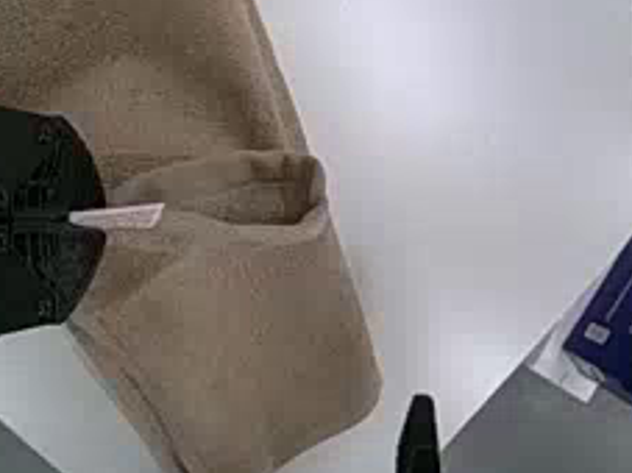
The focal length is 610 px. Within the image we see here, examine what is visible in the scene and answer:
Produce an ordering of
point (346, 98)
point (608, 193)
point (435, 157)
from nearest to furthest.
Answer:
1. point (346, 98)
2. point (435, 157)
3. point (608, 193)

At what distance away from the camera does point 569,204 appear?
60.4cm

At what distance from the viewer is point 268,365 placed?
40.7cm

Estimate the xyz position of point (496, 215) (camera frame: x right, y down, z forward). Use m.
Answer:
(0.160, -0.019, 0.536)

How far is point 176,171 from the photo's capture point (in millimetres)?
318

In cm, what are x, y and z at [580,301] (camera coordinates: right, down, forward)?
(94.8, 23.4, 218.1)

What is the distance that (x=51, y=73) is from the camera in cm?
27.6

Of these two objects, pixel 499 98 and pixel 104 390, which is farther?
pixel 499 98

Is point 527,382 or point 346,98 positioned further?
point 527,382

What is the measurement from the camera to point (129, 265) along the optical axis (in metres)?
0.312

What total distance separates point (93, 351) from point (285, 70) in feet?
0.636

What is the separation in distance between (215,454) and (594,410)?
3.435 m

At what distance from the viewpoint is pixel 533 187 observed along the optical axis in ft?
1.821

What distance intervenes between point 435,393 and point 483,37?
1.054ft

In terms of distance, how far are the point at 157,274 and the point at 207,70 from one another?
0.361 feet

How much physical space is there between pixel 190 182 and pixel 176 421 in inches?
6.00

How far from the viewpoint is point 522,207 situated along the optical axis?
557 millimetres

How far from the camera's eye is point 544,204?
577 millimetres

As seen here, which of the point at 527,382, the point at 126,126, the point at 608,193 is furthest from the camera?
the point at 527,382

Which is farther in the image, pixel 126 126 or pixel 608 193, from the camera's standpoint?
pixel 608 193

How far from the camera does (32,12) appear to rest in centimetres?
25.8

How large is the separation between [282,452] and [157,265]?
19.4 cm

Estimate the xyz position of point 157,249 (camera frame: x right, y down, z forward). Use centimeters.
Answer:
(-8.3, 0.6, 31.5)
